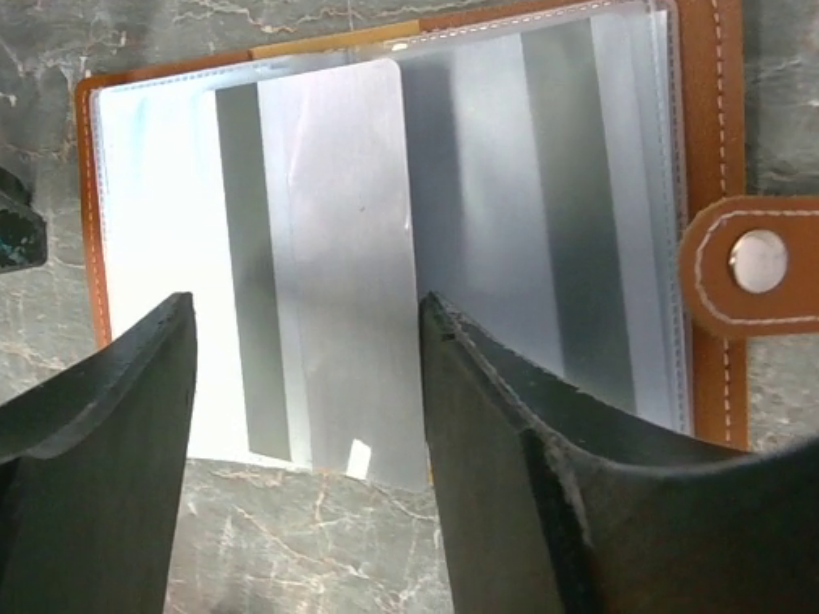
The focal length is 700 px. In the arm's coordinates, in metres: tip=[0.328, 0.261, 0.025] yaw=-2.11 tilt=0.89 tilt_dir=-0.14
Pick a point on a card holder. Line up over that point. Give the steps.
Card holder: at (810, 225)
Going straight down, the gripper lands at: (312, 304)
Gap right in the picture ≈ 0.089 m
Gap up in the picture ≈ 0.021 m
Picture right, in the arm's axes = (cos(yaw), sin(yaw)) = (cos(-2.11), sin(-2.11)) = (-0.513, -0.858)
Picture up, in the arm's axes = (-sin(yaw), cos(yaw)) = (0.858, -0.513)
Move = gap right * picture right + gap up * picture up = 0.089 * (-0.513, -0.858) + 0.021 * (0.858, -0.513) = (-0.028, -0.087) m
New position = tip + move = (0.328, 0.261) + (-0.028, -0.087) = (0.300, 0.174) m
Distance to move = sqrt((-0.028)^2 + (-0.087)^2) = 0.091 m
Lined up before the move (within 0.02 m)? 0.091 >= 0.02, so no
